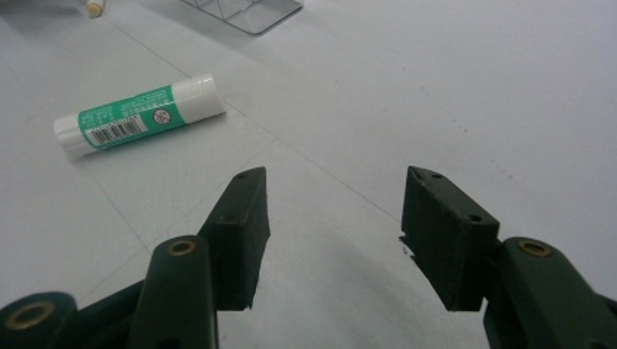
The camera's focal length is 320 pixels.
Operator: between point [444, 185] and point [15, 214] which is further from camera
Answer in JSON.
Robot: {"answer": "point [15, 214]"}
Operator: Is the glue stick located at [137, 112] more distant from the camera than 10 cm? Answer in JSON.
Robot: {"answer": true}
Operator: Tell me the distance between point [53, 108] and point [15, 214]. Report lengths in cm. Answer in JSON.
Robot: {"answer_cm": 9.2}
